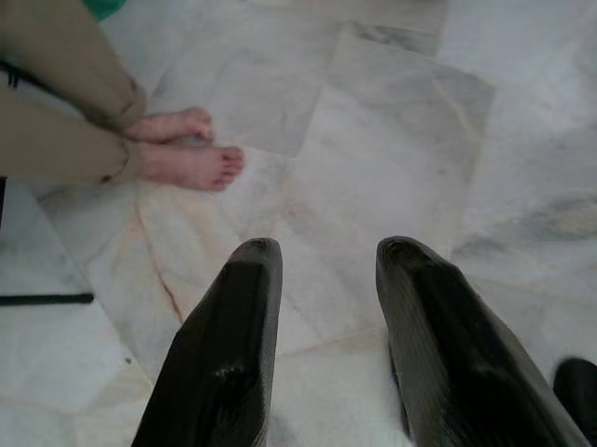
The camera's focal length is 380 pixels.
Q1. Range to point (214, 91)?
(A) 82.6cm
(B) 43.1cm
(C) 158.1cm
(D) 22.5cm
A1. (A) 82.6cm

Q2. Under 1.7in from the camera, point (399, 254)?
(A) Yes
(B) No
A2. (B) No

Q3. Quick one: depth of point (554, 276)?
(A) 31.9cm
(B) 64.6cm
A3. (B) 64.6cm

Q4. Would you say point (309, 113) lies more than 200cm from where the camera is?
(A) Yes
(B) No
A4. (B) No

